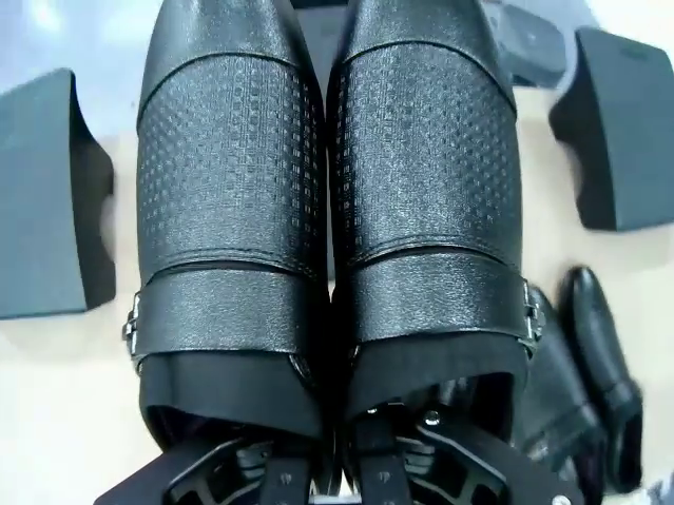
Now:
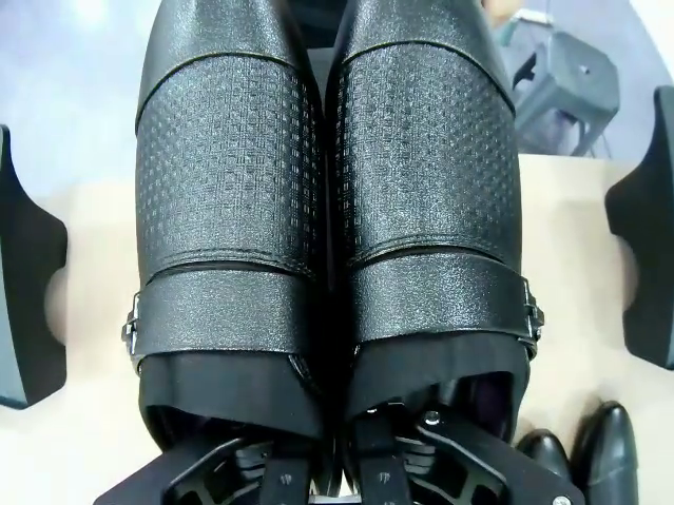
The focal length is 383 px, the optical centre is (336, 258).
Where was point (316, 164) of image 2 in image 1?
moved
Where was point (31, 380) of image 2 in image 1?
[90, 288]
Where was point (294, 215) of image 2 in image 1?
moved
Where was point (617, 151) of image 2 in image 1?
hidden
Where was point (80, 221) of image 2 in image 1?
[125, 156]
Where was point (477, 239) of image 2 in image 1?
moved
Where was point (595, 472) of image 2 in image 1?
[578, 316]
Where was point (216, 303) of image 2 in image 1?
moved
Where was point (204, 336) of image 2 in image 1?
moved
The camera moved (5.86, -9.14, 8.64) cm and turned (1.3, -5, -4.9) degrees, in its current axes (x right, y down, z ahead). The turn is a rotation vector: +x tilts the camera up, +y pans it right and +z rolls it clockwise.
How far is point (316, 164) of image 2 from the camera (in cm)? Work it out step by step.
Same point in image 1: it moved, so can't triangulate
Estimated depth ≈ 12.4 cm
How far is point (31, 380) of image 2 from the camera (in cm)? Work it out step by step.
Same point in image 1: (90, 288)
Lens distortion: too large to triangulate
Estimated depth ≈ 24.8 cm
